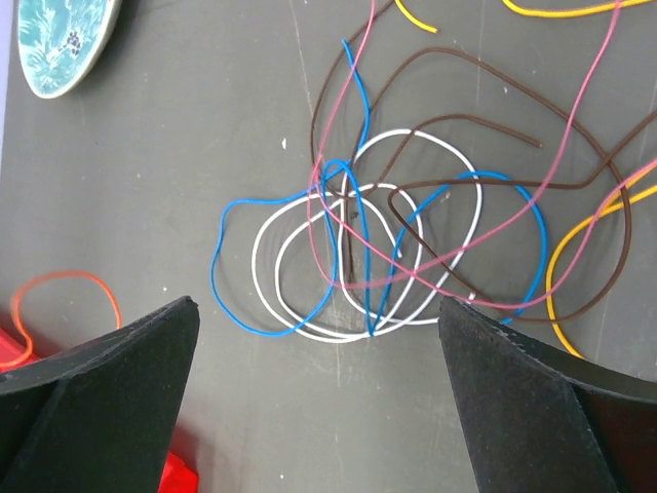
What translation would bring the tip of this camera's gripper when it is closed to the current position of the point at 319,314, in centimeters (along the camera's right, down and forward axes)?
(-0.1, 1.8, 9.0)

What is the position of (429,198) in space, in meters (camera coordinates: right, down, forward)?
(0.051, -0.026, 0.202)

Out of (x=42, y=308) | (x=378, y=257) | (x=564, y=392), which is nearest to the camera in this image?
(x=564, y=392)

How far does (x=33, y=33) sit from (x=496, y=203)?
0.531 meters

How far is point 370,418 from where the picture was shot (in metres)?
0.219

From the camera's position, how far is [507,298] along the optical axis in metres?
0.181

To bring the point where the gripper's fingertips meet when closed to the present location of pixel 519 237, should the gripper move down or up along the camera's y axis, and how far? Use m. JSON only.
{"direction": "up", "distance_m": 0.026}

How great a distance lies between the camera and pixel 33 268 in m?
0.481

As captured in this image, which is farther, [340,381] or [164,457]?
[340,381]

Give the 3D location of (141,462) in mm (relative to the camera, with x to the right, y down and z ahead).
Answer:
(-48, 55, 102)

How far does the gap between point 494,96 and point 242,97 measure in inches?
6.75

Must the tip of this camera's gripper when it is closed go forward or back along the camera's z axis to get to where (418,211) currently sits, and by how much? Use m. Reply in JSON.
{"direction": "forward", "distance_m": 0.055}

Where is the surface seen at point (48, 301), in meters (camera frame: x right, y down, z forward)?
(-0.319, 0.059, 0.454)

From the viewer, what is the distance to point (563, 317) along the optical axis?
0.550 feet

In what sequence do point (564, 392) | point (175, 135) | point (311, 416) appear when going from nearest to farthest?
point (564, 392)
point (311, 416)
point (175, 135)

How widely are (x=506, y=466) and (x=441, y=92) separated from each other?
0.169m

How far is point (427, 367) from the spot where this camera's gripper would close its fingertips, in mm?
84

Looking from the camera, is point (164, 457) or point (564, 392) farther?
point (164, 457)

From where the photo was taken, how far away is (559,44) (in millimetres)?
172

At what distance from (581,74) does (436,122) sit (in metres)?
0.063

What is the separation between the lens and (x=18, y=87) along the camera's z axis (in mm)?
523

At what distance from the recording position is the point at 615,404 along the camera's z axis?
60mm

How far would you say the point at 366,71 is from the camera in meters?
0.226

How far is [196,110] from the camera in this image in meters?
0.311

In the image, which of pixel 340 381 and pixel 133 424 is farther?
pixel 340 381

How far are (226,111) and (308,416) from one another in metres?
0.217

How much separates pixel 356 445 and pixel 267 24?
27.2 cm
